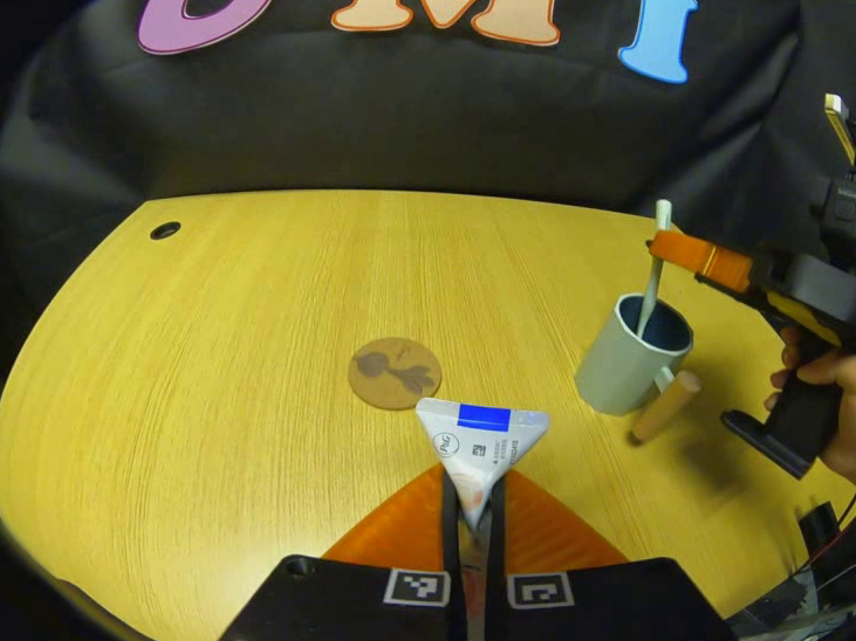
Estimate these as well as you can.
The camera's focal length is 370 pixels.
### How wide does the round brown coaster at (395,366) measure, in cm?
8.2

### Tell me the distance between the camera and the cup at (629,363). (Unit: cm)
27.6

